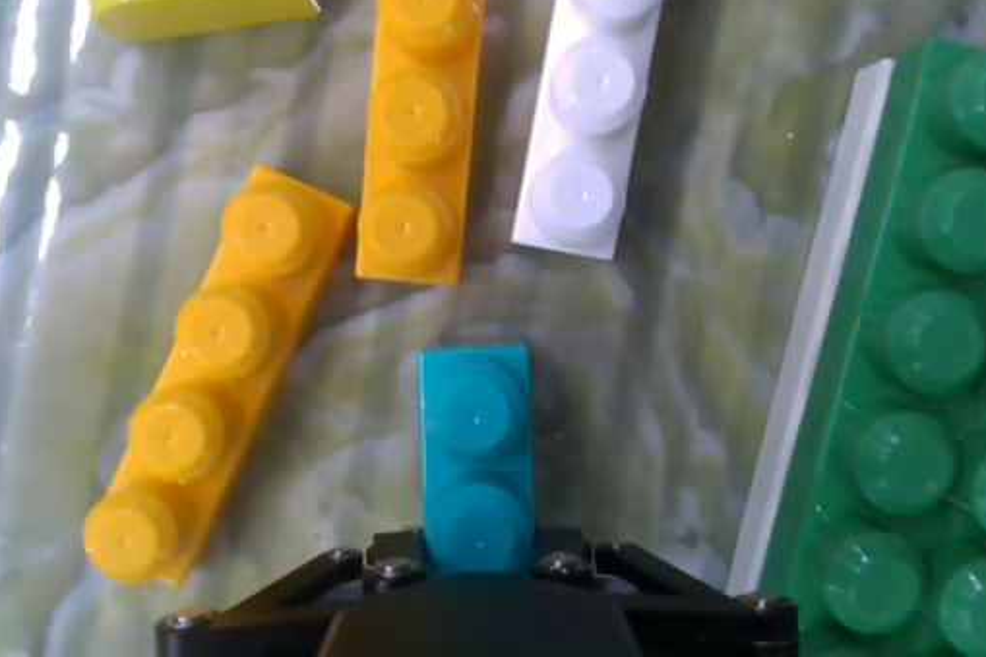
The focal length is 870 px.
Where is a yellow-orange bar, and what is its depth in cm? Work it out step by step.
Position in the image: (241, 328)
Edge pixels: (125, 580), (303, 187)
Size in the image = √((303 - 125)² + (580 - 187)²) = 431 px
Actual size ≈ 12.1 cm
Depth = focal length × actual size / size in the image = 870 × 12.1 / 431 = 24.4 cm
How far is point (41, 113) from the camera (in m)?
0.279
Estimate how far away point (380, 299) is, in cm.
28.3
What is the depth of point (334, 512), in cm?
28.5
